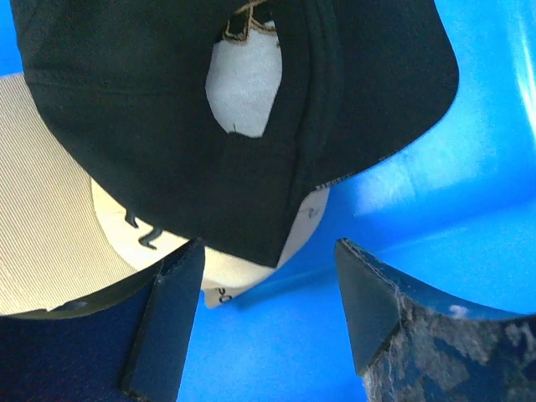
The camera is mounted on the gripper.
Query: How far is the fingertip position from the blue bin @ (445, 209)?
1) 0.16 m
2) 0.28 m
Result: 1
